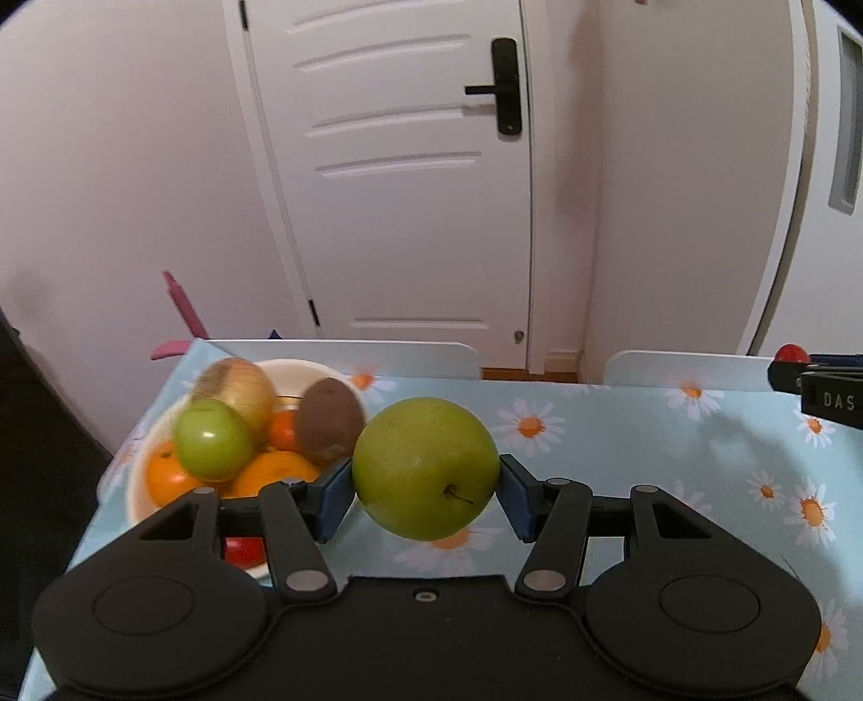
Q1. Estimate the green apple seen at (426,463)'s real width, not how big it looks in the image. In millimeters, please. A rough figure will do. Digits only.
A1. 50

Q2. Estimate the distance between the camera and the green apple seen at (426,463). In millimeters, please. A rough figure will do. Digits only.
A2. 124

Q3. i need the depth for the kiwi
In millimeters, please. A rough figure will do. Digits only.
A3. 241

